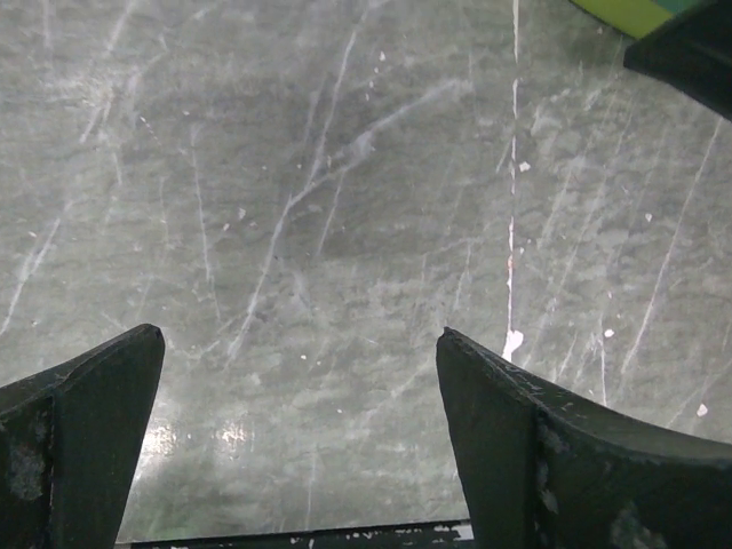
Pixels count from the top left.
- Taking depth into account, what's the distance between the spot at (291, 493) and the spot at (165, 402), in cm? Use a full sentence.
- The straight-line distance between the spot at (291, 493) and the spot at (165, 402) is 10.4 centimetres.
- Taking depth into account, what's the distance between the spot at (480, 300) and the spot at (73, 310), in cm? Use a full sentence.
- The straight-line distance between the spot at (480, 300) and the spot at (73, 310) is 27.1 centimetres.
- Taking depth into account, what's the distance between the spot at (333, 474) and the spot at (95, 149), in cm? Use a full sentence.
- The straight-line distance between the spot at (333, 474) and the spot at (95, 149) is 26.0 centimetres.
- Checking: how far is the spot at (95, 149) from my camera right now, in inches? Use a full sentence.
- The spot at (95, 149) has a depth from the camera of 11.3 inches.
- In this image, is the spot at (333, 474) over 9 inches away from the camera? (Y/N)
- Y
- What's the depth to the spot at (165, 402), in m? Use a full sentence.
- Measured from the camera, the spot at (165, 402) is 0.301 metres away.
